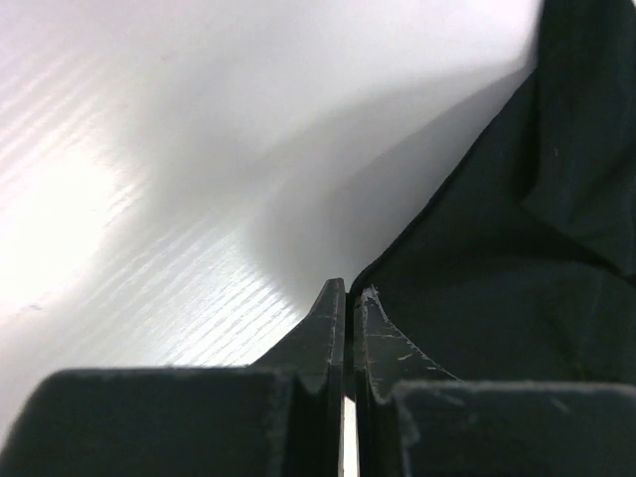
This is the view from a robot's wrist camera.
Q: what is distance of pixel (209, 265) to the camera
In centimetres, please.
A: ~19.1 cm
Q: Locate a black hem and estimate the distance from the camera (centimetres).
A: (477, 278), 22.0 cm
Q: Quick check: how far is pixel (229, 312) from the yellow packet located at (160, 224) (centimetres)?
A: No yellow packet in view, so I can't say.
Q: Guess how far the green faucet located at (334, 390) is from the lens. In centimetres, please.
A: This image doesn't seem to have a green faucet in it.
